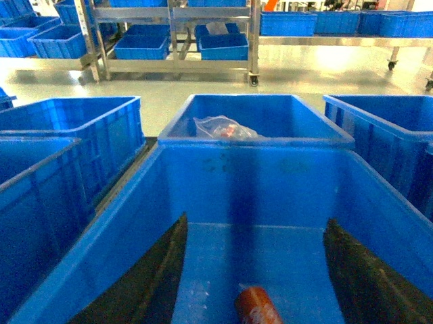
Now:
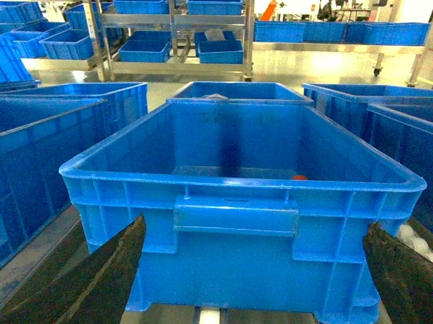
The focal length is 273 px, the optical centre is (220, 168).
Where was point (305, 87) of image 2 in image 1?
[327, 100]
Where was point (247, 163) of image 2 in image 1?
[266, 220]
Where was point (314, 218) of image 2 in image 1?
out of view
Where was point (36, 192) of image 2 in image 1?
out of view
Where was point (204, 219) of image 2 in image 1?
out of view
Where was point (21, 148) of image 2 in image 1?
out of view
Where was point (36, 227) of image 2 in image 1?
out of view
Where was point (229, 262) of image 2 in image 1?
out of view
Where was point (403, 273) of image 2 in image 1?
on the gripper
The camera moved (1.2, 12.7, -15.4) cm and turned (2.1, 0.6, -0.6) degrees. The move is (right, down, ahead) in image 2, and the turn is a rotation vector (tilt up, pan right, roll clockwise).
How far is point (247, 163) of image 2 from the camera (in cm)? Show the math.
Match in image 1: (266, 220)
Lens distortion: small
Corrected for the turn = (266, 220) rotated by (-2.1, -0.6, 0.6) degrees = (263, 231)
Disparity in y = 231 - 163 = 68 px
Pixels from centre = 231 - 168 = 63 px
Depth = (focal length * move down - pixels from centre * move ahead) / disparity = (273 * 12.7 - 63 * (-15.4)) / 68 = (3467.1 - (-970.2)) / 68 = 4437.3 / 68 = 65.3 cm
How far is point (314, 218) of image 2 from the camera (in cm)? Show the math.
Match in image 1: out of view, so can't triangulate
Depth by eye: about 23.5 cm
